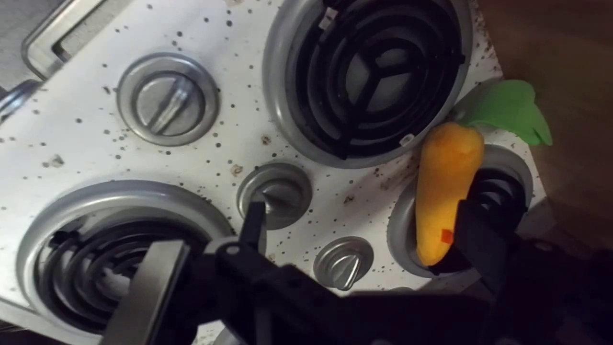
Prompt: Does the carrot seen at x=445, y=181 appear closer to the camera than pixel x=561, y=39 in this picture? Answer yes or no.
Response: No.

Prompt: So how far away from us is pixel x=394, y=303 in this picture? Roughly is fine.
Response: 9 cm.

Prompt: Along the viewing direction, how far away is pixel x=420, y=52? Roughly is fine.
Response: 20 cm.

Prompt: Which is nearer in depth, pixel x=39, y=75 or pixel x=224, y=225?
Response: Pixel x=39, y=75.

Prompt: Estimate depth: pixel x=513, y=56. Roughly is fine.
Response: 22 cm.

